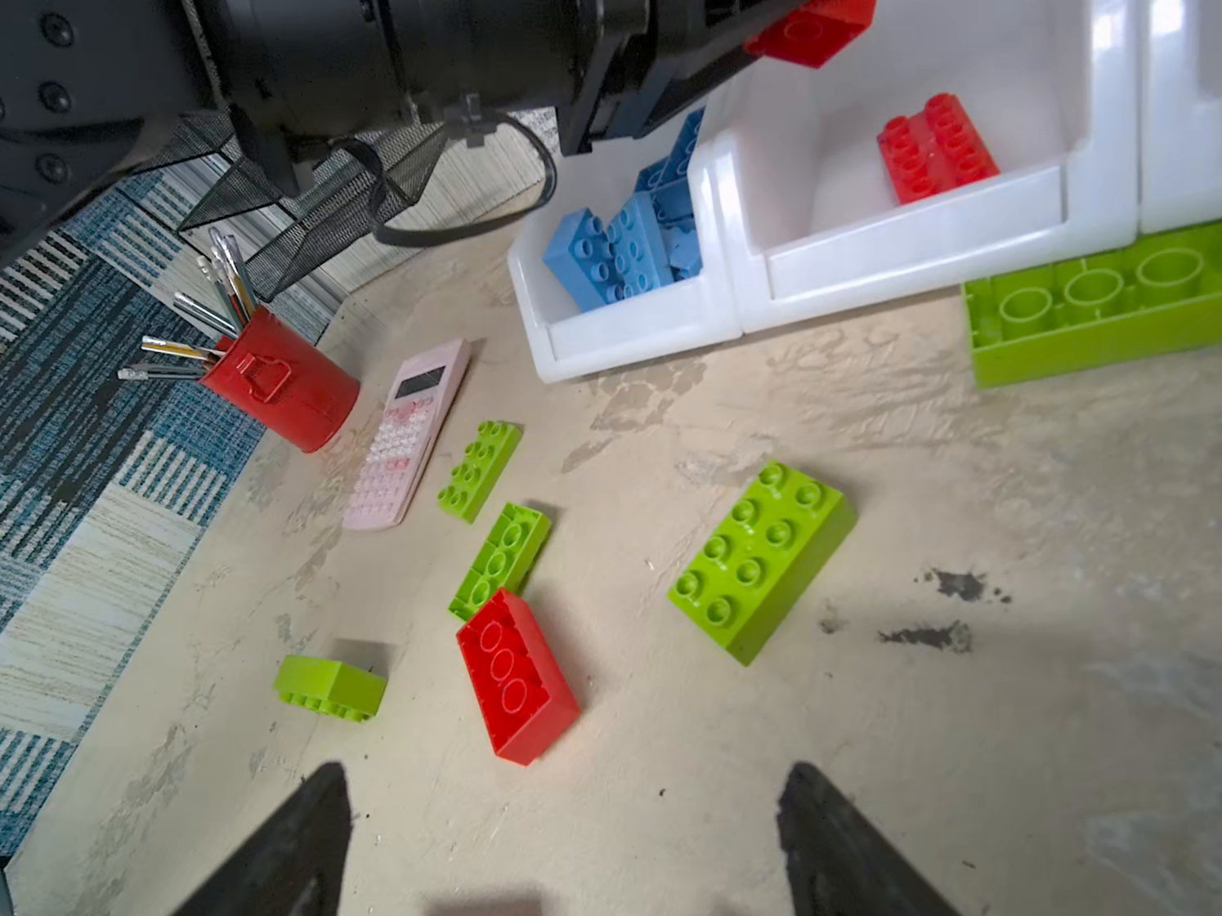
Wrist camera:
Question: If the image were rotated 180 degrees, which side of the green lego at pixel 1166,294 would the red block at pixel 529,706 be on, right or left?
Answer: Right

Question: From the camera's view, which side of the green lego at pixel 1166,294 faces away from the red block at pixel 529,706, left or right, so a sideways reach there won't hit the red block at pixel 529,706?
Answer: Right

